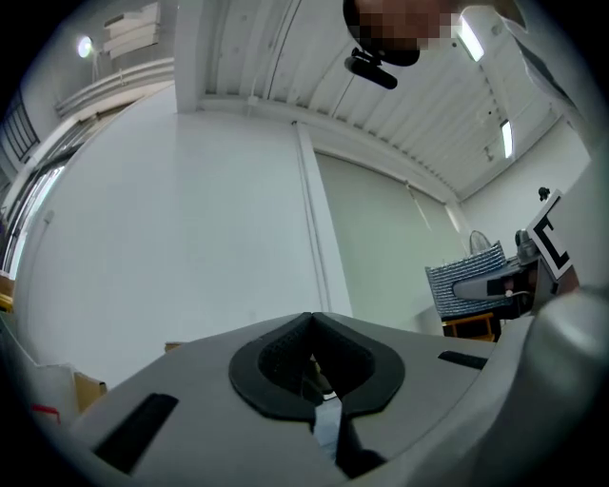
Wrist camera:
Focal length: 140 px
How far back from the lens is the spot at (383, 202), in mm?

In camera coordinates, the spot at (383, 202) has a depth of 1436 millimetres.

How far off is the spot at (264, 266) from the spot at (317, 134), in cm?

The segment joining the spot at (317, 134) and the spot at (264, 266) has a length of 150.0 centimetres.

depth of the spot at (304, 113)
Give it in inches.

Looking through the camera, the spot at (304, 113) is about 46.0 inches away.

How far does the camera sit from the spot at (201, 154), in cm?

The estimated depth of the spot at (201, 154) from the camera is 69.0 centimetres.

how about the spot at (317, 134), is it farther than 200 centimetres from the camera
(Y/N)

N

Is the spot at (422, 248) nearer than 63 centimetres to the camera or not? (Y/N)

N

